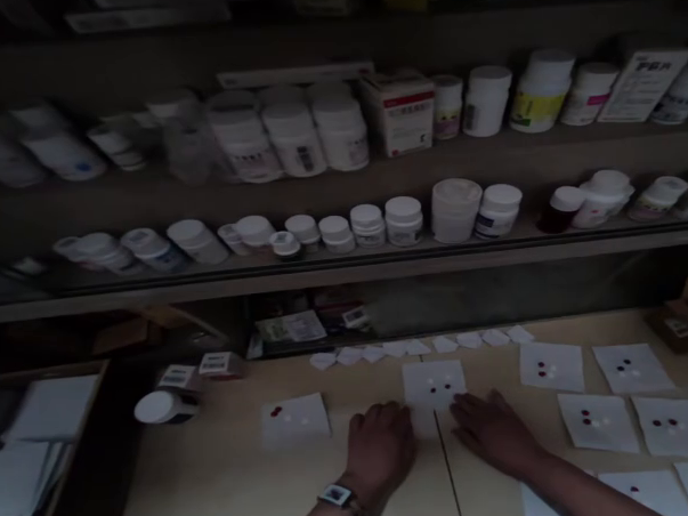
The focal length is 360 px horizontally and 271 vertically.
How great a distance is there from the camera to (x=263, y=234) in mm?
381

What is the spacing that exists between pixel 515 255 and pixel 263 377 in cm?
48.5

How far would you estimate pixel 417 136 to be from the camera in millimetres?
321

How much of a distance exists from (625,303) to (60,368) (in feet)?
3.00

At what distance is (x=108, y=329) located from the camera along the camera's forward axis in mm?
698

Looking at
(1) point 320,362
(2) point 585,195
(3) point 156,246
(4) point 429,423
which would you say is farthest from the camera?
(1) point 320,362

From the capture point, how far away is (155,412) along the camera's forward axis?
0.55 meters

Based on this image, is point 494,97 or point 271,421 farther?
point 271,421

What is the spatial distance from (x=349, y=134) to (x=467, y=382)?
20.70 inches

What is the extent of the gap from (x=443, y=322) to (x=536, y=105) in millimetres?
467

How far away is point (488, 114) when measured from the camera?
0.32 meters

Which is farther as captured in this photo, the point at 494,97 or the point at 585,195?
the point at 585,195

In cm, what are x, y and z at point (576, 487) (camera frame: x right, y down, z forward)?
(26.1, 34.6, 36.7)

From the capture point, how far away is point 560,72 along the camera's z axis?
0.937ft

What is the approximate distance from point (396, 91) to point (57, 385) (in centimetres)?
68.6

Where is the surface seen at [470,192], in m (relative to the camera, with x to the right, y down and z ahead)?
(0.122, -0.085, 0.337)

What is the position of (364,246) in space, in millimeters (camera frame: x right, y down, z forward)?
(24, -17, 413)

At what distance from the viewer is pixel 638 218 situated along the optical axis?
380 millimetres

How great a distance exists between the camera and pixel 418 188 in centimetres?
36.8

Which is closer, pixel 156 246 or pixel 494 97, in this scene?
pixel 494 97

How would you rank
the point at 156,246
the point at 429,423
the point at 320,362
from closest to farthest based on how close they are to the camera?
the point at 156,246 < the point at 429,423 < the point at 320,362

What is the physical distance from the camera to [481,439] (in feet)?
1.55

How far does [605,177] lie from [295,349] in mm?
578
